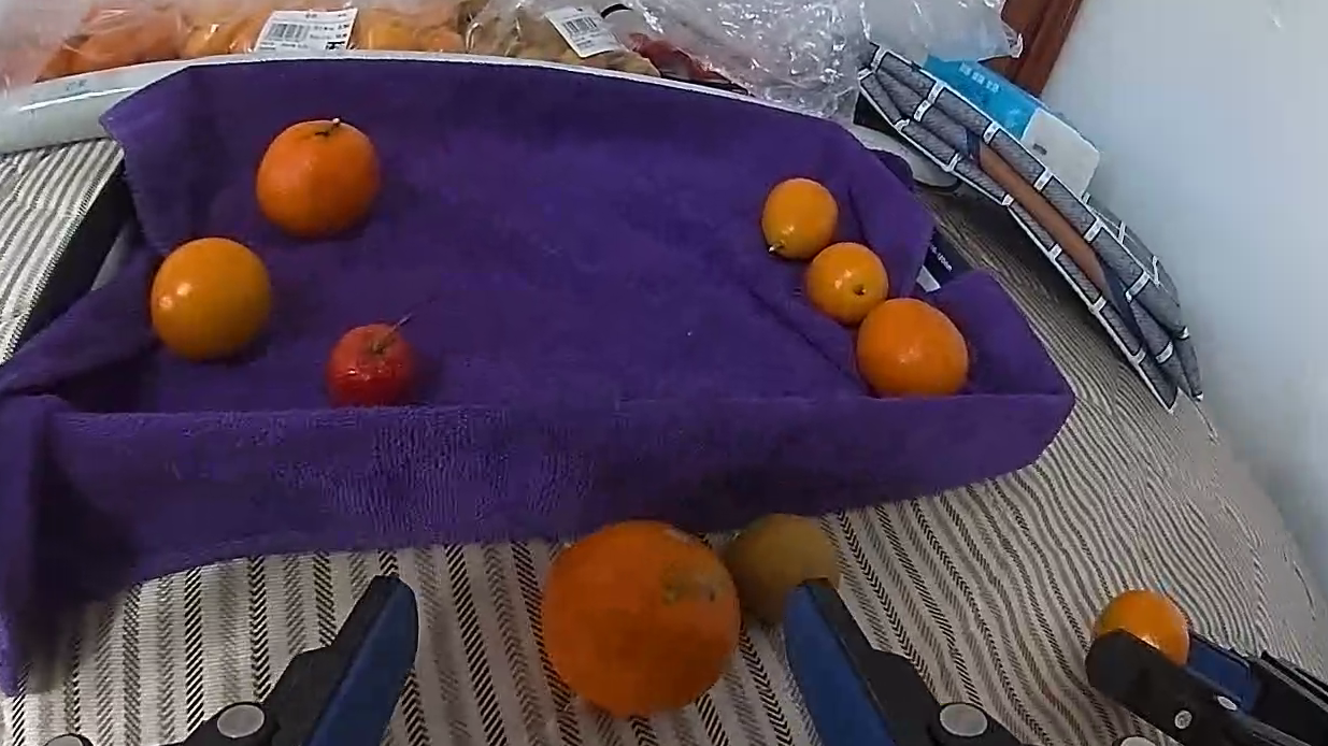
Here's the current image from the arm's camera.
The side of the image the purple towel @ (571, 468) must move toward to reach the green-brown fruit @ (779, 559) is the right.
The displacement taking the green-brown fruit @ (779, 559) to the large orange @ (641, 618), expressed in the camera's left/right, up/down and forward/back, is 1.3 inches left, 0.2 inches down and 1.1 inches back.
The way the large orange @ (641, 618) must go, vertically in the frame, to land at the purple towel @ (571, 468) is up.
